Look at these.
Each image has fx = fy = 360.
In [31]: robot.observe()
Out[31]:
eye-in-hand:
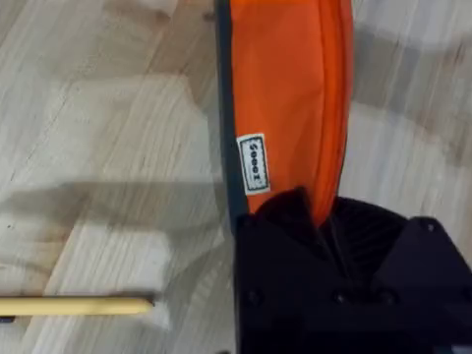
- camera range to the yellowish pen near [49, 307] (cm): 22
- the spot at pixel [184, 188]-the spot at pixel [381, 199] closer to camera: spot at pixel [184, 188]
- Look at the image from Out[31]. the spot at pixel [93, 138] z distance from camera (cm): 25
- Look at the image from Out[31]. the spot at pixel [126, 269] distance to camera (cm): 24
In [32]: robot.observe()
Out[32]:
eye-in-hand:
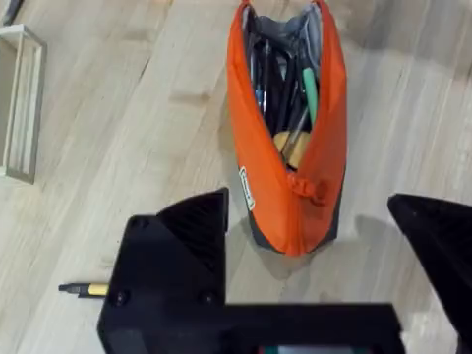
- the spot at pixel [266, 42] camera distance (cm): 36
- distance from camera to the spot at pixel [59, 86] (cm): 43
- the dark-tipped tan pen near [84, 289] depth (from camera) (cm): 35
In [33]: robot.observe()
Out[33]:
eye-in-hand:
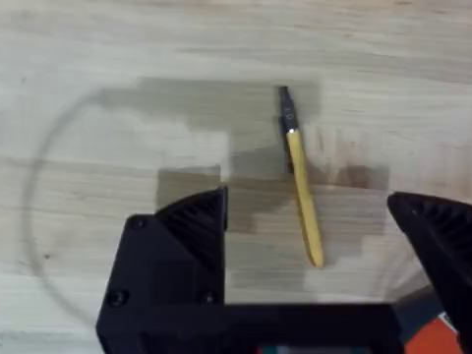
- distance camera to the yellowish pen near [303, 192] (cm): 28
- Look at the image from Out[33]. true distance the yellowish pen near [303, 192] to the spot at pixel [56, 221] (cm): 19
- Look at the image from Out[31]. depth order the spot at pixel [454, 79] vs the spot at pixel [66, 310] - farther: spot at pixel [454, 79]
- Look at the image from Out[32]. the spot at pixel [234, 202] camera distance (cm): 36
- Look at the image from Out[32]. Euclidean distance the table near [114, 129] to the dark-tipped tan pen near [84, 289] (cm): 18
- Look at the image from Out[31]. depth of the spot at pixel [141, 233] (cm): 25
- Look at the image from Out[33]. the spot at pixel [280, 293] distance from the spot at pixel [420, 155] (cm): 16
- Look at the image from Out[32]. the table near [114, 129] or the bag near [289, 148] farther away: table
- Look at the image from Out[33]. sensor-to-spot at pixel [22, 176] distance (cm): 27
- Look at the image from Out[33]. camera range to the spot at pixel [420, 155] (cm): 30
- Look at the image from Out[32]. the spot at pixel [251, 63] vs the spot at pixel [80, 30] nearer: spot at pixel [251, 63]
